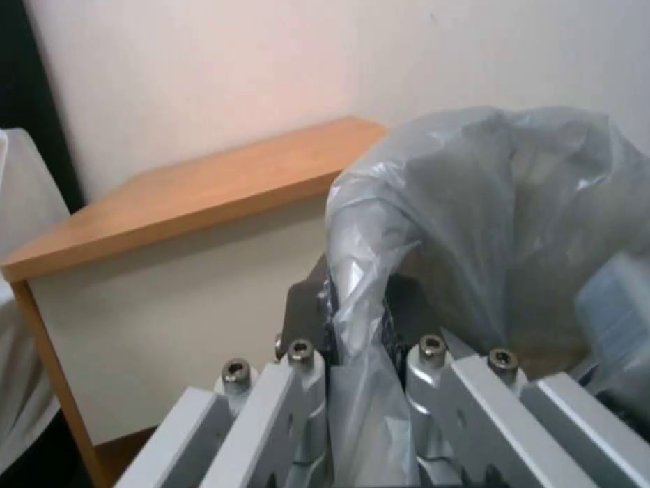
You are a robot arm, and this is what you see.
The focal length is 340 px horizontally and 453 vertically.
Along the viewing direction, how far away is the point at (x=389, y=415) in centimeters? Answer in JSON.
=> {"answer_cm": 9.9}
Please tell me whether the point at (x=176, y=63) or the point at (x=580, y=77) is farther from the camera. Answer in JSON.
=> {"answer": "point at (x=580, y=77)"}
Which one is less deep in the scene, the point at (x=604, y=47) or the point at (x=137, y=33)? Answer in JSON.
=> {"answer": "point at (x=137, y=33)"}
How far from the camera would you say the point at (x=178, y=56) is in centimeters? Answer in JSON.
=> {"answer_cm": 55.8}
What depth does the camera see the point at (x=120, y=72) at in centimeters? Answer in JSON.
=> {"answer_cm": 55.0}
